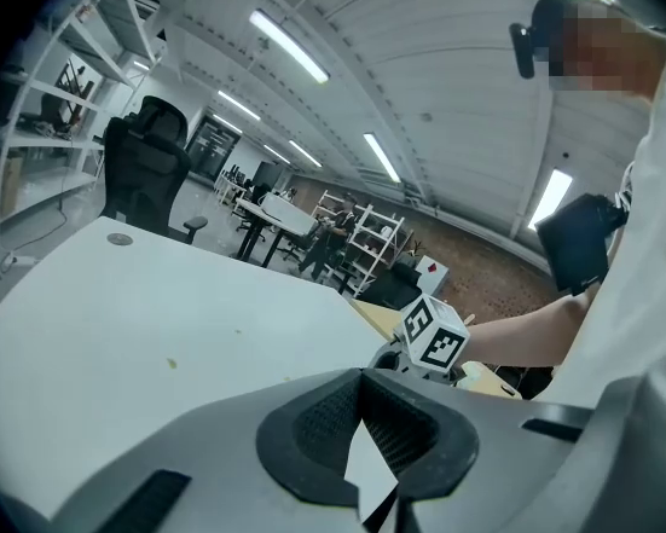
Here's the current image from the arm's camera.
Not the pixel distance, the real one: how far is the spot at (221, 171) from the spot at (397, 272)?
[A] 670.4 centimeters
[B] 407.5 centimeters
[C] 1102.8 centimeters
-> [A] 670.4 centimeters
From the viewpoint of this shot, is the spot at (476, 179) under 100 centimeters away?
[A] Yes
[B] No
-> [B] No
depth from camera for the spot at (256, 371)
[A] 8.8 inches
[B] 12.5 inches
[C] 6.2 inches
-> [A] 8.8 inches
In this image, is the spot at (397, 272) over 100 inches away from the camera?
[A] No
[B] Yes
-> [A] No
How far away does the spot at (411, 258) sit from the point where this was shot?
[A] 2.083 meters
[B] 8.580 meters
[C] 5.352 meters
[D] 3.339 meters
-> [D] 3.339 meters
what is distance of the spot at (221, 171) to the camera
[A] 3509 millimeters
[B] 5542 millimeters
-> [B] 5542 millimeters
